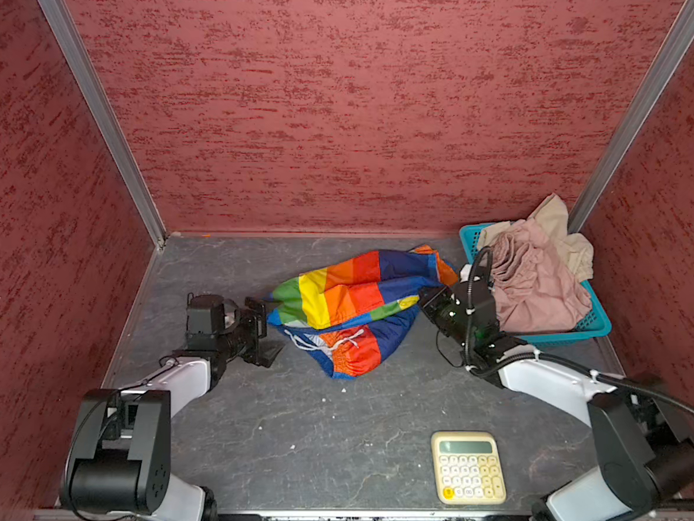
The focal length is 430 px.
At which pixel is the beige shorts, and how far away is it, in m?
(552, 216), 1.132 m
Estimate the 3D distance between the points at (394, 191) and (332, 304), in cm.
38.5
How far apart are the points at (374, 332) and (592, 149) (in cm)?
71.8
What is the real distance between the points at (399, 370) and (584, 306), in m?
0.447
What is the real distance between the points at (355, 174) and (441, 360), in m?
0.553
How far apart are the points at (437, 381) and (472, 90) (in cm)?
65.7
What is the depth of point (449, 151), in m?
1.061
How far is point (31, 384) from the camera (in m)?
0.760
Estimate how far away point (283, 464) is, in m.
0.834
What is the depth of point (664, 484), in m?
0.446
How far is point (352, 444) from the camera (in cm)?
86.3
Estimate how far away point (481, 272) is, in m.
0.815
